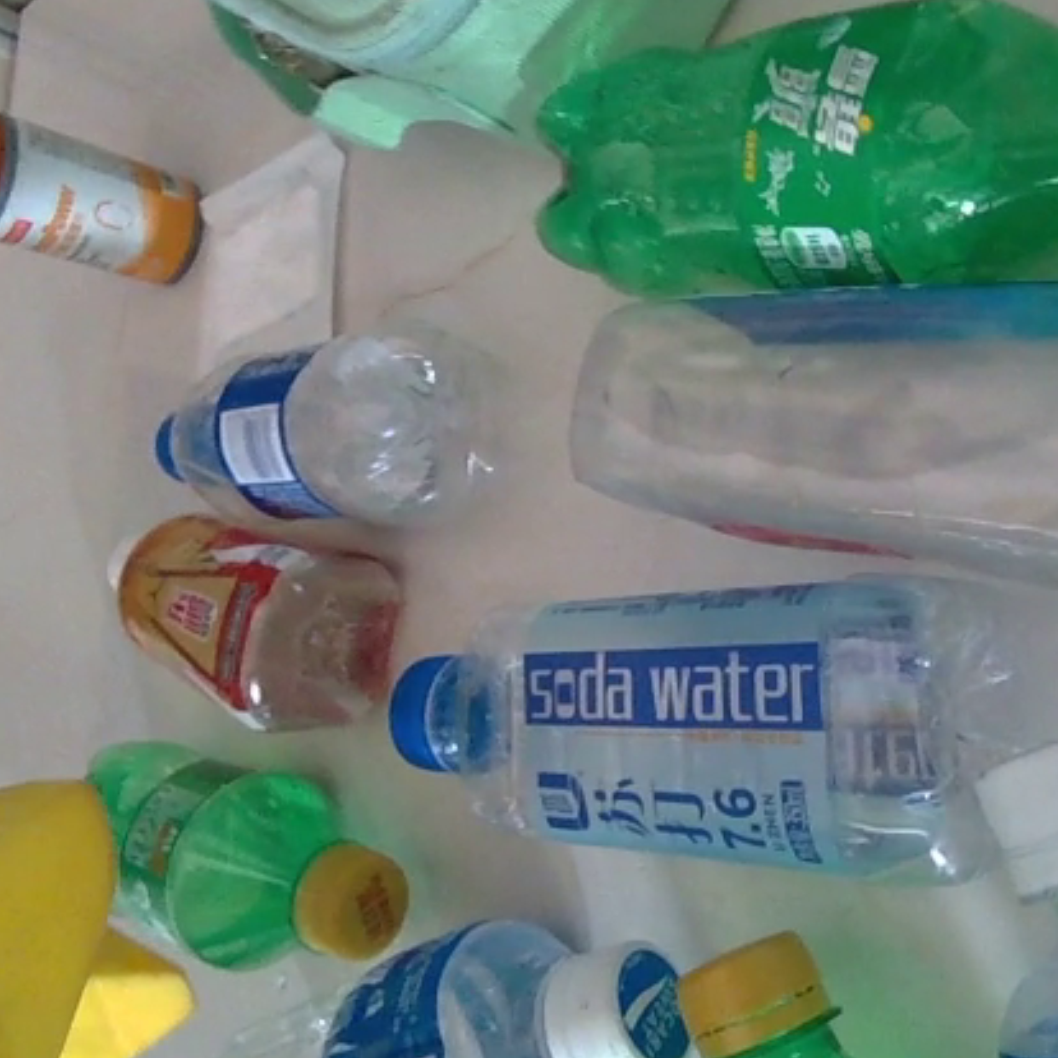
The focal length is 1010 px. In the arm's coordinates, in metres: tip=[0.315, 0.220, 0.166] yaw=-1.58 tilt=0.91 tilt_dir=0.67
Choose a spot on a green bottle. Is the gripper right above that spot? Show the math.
Green bottle: pixel (760, 1013)
Where the gripper would land: (976, 769)
Error right in the image: about -0.048 m
Error up in the image: about -0.049 m
Image right, in the arm's axes = (cos(yaw), sin(yaw)) = (cos(-1.58), sin(-1.58)) = (-0.009, -1.000)
Image up, in the arm's axes = (-sin(yaw), cos(yaw)) = (1.000, -0.009)
Move = error right * image right + error up * image up = -0.048 * (-0.009, -1.000) + (-0.049) * (1.000, -0.009) = (-0.049, 0.048) m
New position = tip + move = (0.315, 0.220) + (-0.049, 0.048) = (0.266, 0.268) m
Length of the move = sqrt((-0.049)^2 + 0.048^2) = 0.069 m
Lined up (within 0.02 m)? 0.069 >= 0.02, so no
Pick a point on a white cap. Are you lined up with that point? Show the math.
White cap: pixel (1049, 798)
Where the gripper would land: (976, 769)
Error right in the image: about 0.010 m
Error up in the image: about -0.005 m
Image right, in the arm's axes = (cos(yaw), sin(yaw)) = (cos(-1.58), sin(-1.58)) = (-0.009, -1.000)
Image up, in the arm's axes = (-sin(yaw), cos(yaw)) = (1.000, -0.009)
Move = error right * image right + error up * image up = 0.010 * (-0.009, -1.000) + (-0.005) * (1.000, -0.009) = (-0.005, -0.010) m
New position = tip + move = (0.315, 0.220) + (-0.005, -0.010) = (0.310, 0.210) m
Length of the move = sqrt((-0.005)^2 + (-0.010)^2) = 0.011 m
Lined up (within 0.02 m)? 0.011 < 0.02, so yes
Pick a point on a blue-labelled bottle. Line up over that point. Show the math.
Blue-labelled bottle: pixel (765, 727)
Where the gripper would land: (976, 769)
Error right in the image: about -0.036 m
Error up in the image: about 0.006 m
Image right, in the arm's axes = (cos(yaw), sin(yaw)) = (cos(-1.58), sin(-1.58)) = (-0.009, -1.000)
Image up, in the arm's axes = (-sin(yaw), cos(yaw)) = (1.000, -0.009)
Move = error right * image right + error up * image up = -0.036 * (-0.009, -1.000) + 0.006 * (1.000, -0.009) = (0.006, 0.036) m
New position = tip + move = (0.315, 0.220) + (0.006, 0.036) = (0.321, 0.256) m
Length of the move = sqrt(0.006^2 + 0.036^2) = 0.036 m
Lined up to begin with (within 0.02 m)? 0.036 >= 0.02, so no
